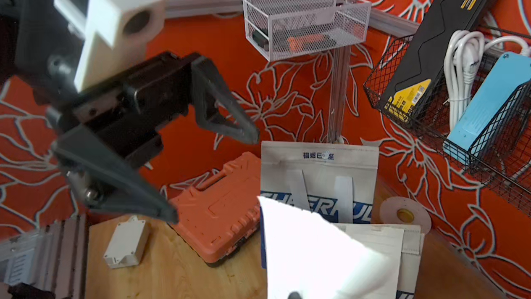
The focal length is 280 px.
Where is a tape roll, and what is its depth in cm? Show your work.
Pixel: (401, 210)
Edges: (380, 206), (430, 219)
Size in the image = √((430 - 380)² + (219 - 206)²) = 52 px
Real size ≈ 12.2 cm
Depth = focal length × real size / size in the image = 280 × 12.2 / 52 = 65.7 cm
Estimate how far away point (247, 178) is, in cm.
71.5
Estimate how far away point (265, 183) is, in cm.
48.3
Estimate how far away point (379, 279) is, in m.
0.073
